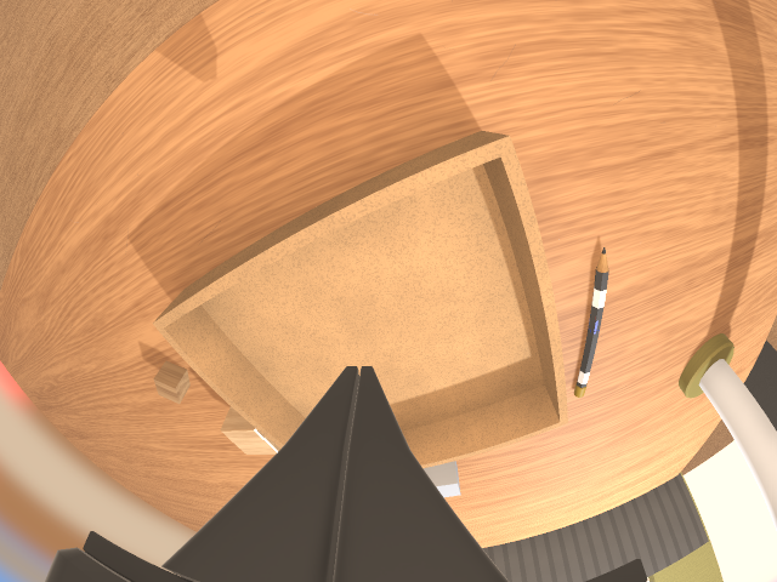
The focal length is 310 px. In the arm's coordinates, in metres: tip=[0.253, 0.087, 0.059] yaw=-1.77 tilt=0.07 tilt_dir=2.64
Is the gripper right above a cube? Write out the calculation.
Cube: at (173, 382)
Spot straight below the gripper: (377, 254)
Error right in the picture ≈ -0.187 m
Error up in the picture ≈ -0.107 m
Picture right, in the arm's axes = (cos(yaw), sin(yaw)) = (cos(-1.77), sin(-1.77)) = (-0.198, -0.980)
Picture up, in the arm's axes = (-sin(yaw), cos(yaw)) = (0.980, -0.198)
Move = error right × picture right + error up × picture up = -0.187 × (-0.198, -0.980) + (-0.107) × (0.980, -0.198) = (-0.068, 0.204) m
Target = tip + move = (0.253, 0.087) + (-0.068, 0.204) = (0.185, 0.291) m
Length of the move = √((-0.068)² + 0.204²) = 0.215 m
Lined up (within 0.02 m)? 0.215 ≥ 0.02, so no
